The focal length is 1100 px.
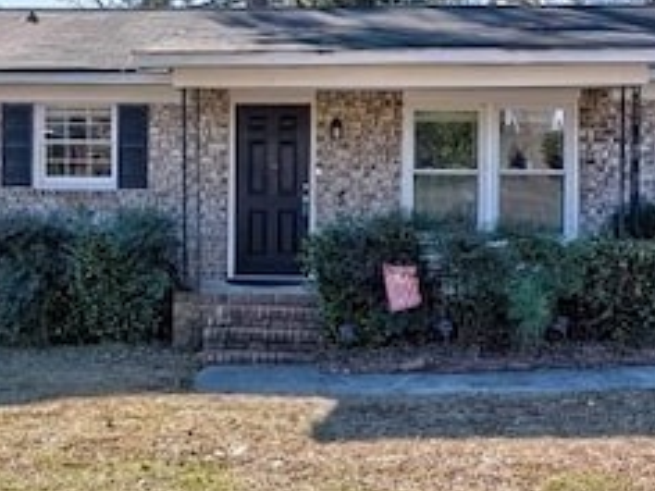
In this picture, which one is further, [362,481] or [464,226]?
[464,226]

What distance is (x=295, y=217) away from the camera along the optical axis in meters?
12.3

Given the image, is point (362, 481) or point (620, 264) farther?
point (620, 264)

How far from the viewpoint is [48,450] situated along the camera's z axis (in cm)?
643

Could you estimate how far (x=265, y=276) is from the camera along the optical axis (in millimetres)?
12307

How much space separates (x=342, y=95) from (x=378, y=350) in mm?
3322

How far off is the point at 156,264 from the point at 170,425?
168 inches

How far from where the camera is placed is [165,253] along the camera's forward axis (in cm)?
1127

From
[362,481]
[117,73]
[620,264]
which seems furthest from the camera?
[117,73]

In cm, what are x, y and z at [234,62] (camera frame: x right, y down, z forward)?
(-93, -183, 1088)

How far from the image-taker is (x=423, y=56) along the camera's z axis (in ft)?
35.0

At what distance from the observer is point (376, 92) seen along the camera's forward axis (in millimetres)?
11988

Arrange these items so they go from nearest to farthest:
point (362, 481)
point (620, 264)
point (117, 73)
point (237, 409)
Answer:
point (362, 481)
point (237, 409)
point (620, 264)
point (117, 73)

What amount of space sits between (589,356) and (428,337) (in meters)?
1.43

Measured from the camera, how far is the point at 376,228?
9961 millimetres

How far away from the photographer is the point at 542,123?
38.9ft

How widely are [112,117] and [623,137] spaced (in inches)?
220

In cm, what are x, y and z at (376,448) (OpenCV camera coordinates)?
(28, 118, 653)

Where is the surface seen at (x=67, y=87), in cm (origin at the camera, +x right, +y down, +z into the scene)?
(-291, -177, 1211)

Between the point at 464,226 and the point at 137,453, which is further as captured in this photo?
the point at 464,226

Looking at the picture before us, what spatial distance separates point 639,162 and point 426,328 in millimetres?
3453

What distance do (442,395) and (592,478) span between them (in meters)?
2.41

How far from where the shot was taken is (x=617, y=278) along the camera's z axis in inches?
396
